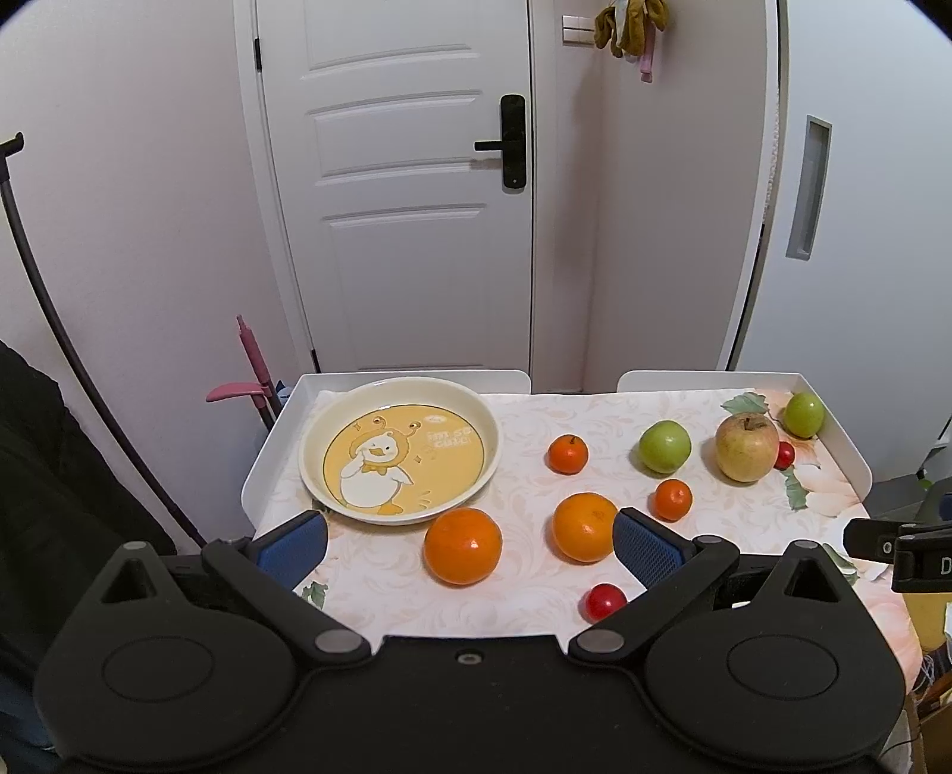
Input: Asked to hand over the right-hand one of the two as seen in the picture, which would you give, the large round orange at [464, 541] or the green apple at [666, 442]?
Output: the green apple
Input: To centre the green apple in the next shot, should the wrist yaw right or left?
Output: right
